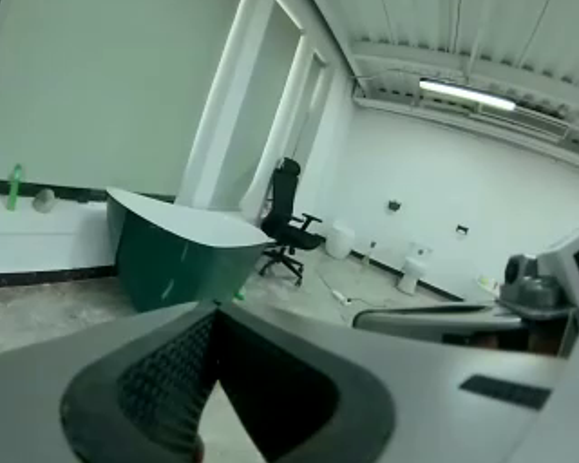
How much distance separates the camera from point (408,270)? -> 384.1 centimetres
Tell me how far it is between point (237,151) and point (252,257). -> 110.7 centimetres
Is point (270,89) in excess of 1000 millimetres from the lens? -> yes
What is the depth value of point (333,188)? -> 473.9 centimetres
